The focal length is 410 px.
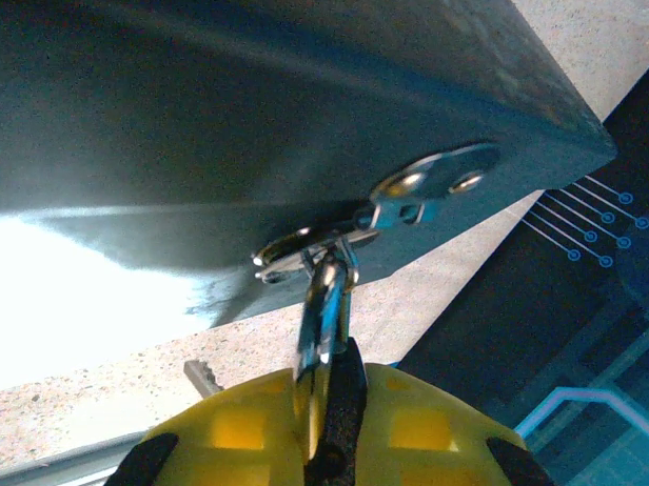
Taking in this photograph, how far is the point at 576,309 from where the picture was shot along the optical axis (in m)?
0.635

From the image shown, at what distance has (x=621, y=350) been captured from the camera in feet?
1.962

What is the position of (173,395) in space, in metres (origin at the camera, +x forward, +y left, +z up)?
(0.324, 0.120, -0.121)

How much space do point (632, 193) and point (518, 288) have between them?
0.219 m

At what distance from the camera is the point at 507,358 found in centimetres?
67.9

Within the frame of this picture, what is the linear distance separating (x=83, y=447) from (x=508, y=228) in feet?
1.996

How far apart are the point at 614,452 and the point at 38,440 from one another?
0.704 metres

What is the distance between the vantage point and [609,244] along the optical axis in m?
0.622

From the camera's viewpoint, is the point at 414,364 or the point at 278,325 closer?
the point at 278,325

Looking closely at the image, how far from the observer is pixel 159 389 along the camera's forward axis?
12.06 inches

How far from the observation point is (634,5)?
1.371 ft

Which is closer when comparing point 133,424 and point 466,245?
point 133,424

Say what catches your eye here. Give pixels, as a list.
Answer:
- silver padlock (326, 303)
- metal hasp (429, 182)

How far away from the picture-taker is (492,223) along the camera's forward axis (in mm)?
575

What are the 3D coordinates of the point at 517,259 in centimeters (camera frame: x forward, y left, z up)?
(69.0, -32.6, -2.7)

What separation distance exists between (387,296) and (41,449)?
34.9 cm

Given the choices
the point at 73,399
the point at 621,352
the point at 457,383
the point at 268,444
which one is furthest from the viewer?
the point at 457,383

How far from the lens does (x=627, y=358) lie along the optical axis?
0.593 metres
